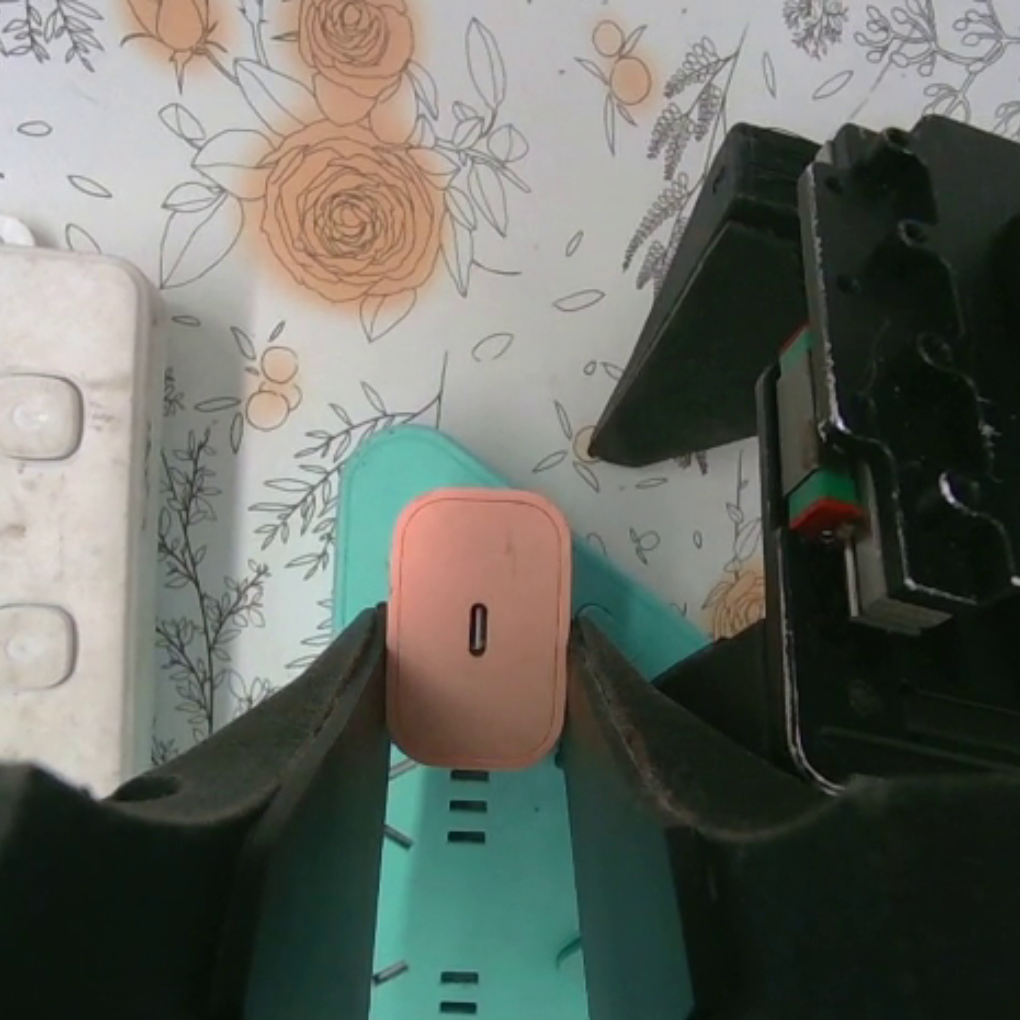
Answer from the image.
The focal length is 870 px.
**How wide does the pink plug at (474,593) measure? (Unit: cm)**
2.7 centimetres

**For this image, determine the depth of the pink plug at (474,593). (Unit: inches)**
5.1 inches

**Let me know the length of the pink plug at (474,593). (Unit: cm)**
4.2 centimetres

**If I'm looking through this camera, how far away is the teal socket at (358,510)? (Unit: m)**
0.173 metres

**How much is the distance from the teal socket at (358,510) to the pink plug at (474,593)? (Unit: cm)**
5.2 centimetres

